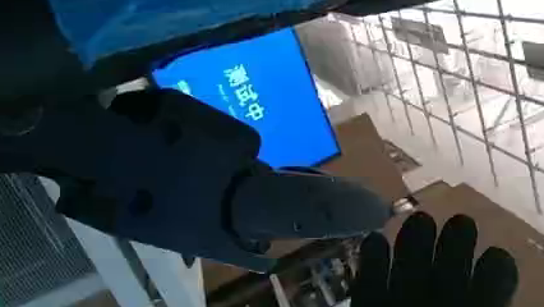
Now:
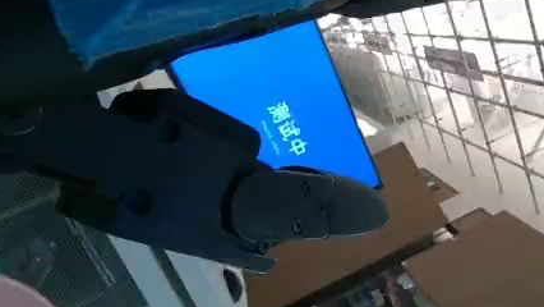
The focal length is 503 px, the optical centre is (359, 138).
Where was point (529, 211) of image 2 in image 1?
[487, 184]
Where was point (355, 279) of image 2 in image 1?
[315, 249]
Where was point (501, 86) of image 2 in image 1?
[466, 60]
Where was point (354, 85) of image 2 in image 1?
[318, 54]
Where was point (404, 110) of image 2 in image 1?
[369, 81]
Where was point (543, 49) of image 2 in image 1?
[508, 24]
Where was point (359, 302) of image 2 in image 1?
[319, 270]
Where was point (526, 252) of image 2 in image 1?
[483, 223]
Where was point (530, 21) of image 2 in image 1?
out of view
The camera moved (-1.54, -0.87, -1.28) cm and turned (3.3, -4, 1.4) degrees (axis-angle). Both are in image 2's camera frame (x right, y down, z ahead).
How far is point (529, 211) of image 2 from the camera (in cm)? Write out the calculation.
Match in image 1: (487, 184)
Lens distortion: small
Without the rotation = (487, 184) rotated by (-3.3, 4, -1.4) degrees = (528, 211)
Disparity in x = 528 − 529 = -1 px, too small to triangulate
Depth by eye ≈ 428.6 cm
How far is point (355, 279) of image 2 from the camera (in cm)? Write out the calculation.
Match in image 1: (315, 249)
Lens distortion: small
Without the rotation = (315, 249) rotated by (-3.3, 4, -1.4) degrees = (353, 280)
Disparity in x = 353 − 355 = -2 px, too small to triangulate
Depth by eye ≈ 396.8 cm
